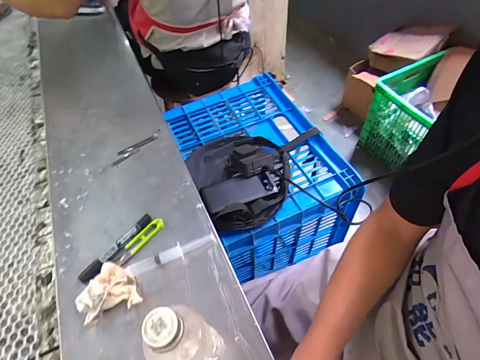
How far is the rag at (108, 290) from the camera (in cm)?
40.4
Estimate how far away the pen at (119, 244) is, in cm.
45.0
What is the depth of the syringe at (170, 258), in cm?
43.9
